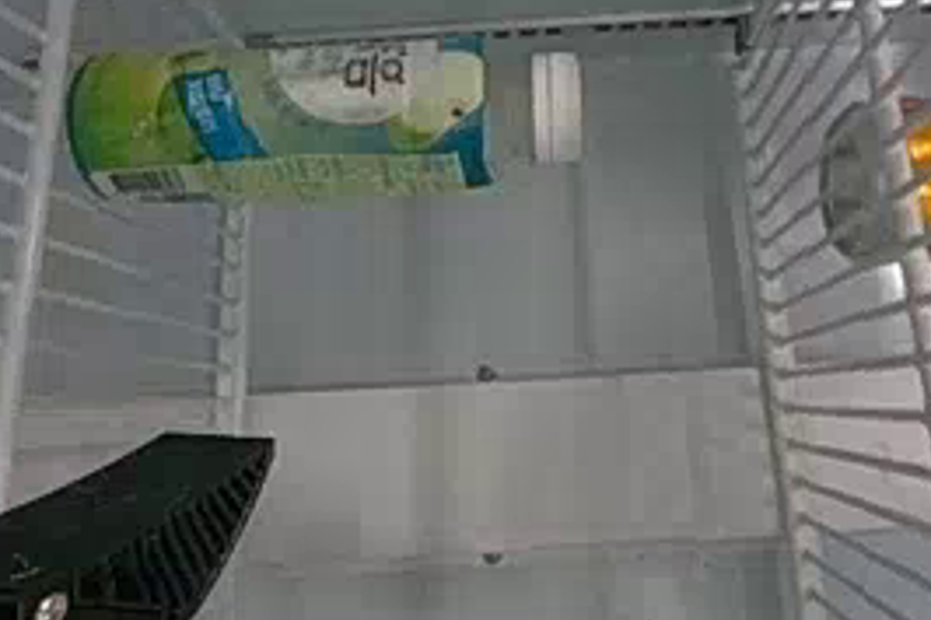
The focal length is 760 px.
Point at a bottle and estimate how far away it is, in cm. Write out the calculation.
Position in the image: (302, 124)
Endpoints: (68, 133), (578, 108)
Size in the image = √((578 - 68)² + (133 - 108)²) = 511 px
Actual size ≈ 17.4 cm
Depth = focal length · actual size / size in the image = 760 · 17.4 / 511 = 25.9 cm
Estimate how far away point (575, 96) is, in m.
0.268
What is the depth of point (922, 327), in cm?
23.1
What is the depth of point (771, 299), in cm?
39.5
